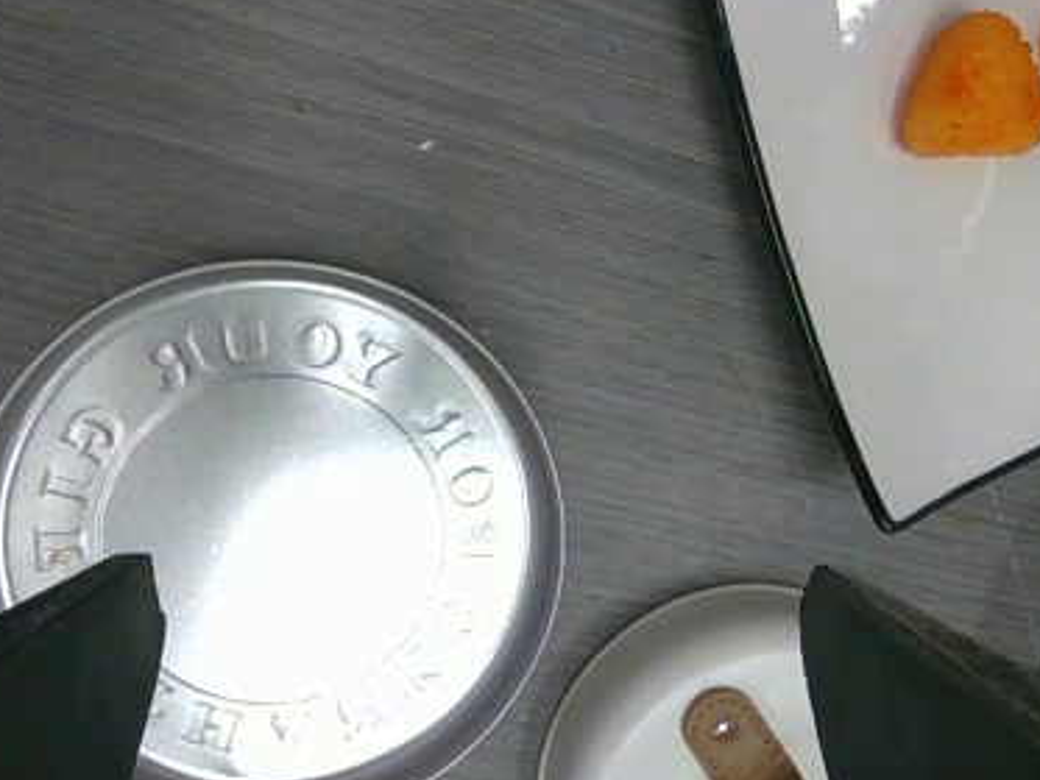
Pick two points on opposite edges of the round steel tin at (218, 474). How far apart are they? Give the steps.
Physical span ≈ 14.2 cm
Edges: (81, 322), (466, 751)
Span in pixels = √((466 - 81)² + (751 - 322)²) = 576 px
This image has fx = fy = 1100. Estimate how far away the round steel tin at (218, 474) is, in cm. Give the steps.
Distance from the camera = focal length × physical span / span in pixels = 1100 × 14.2 / 576 = 27.1 cm
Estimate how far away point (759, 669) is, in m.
0.27
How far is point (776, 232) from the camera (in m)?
0.26
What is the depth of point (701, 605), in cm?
28.4
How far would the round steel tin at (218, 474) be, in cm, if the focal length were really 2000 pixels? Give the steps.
Distance from the camera = focal length × physical span / span in pixels = 2000 × 14.2 / 576 = 49.3 cm
